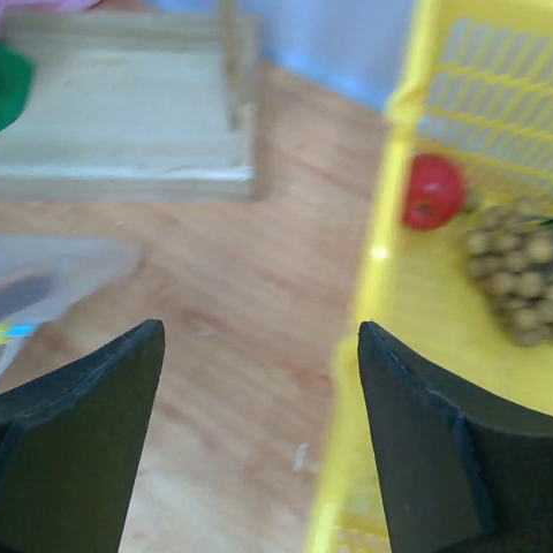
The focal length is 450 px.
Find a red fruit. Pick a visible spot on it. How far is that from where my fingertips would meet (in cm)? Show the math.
Where the fingertips would meet: pixel (259, 332), depth ≈ 14.9 cm
Red fruit: pixel (434, 198), depth ≈ 45.8 cm
Ahead = object depth − fingertip depth = 45.8 − 14.9 = 30.9 cm
Right of the fingertips ≈ 16.6 cm
Down from the fingertips ≈ -9.6 cm
Distance = √(ahead² + right² + down²) = √(30.9² + 16.6² + (-9.6)²) = 36.4 cm
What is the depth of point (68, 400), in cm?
8.3
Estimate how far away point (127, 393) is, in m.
0.114
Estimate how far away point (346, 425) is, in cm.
21.7
